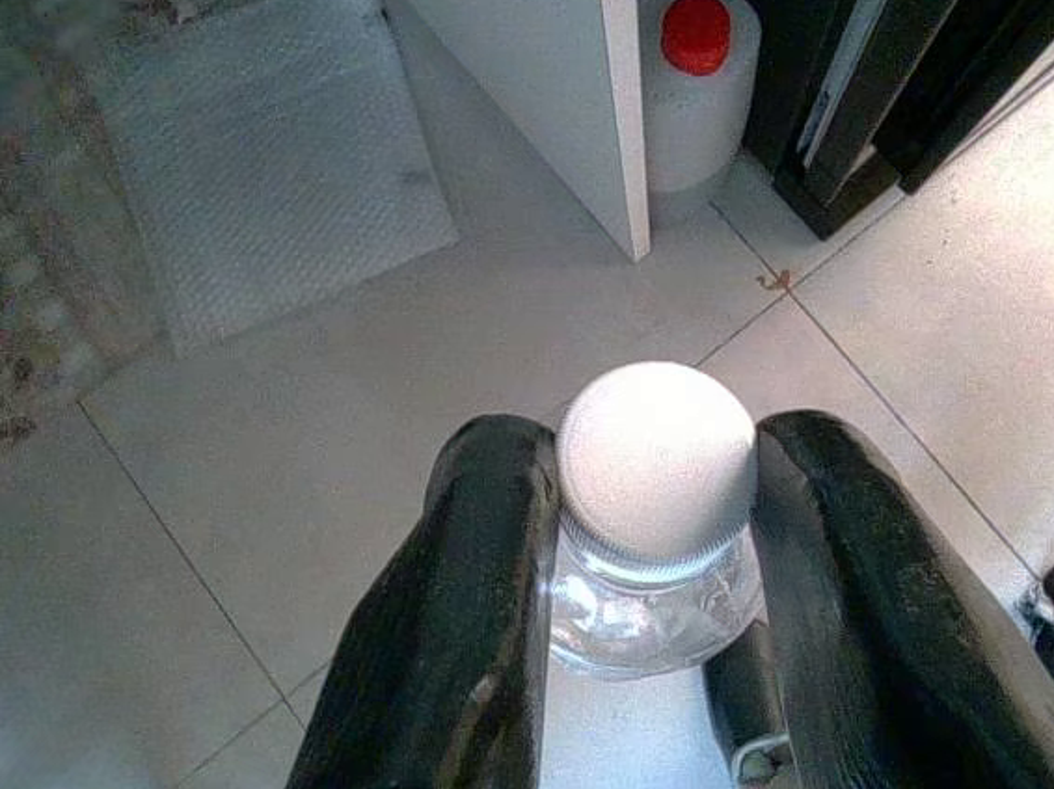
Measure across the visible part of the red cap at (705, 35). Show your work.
Physical span ~ 4.2 cm
Endpoints: (662, 35), (730, 35)
Span in pixels = 730 - 662 = 68 px
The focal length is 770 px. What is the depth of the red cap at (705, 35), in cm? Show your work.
Depth = focal length * physical span / span in pixels = 770 * 4.2 / 68 = 47.6 cm
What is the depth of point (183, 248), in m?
0.730
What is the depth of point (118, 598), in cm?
70.9
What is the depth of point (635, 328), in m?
0.687
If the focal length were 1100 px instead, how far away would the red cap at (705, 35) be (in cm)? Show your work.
Depth = focal length * physical span / span in pixels = 1100 * 4.2 / 68 = 67.9 cm
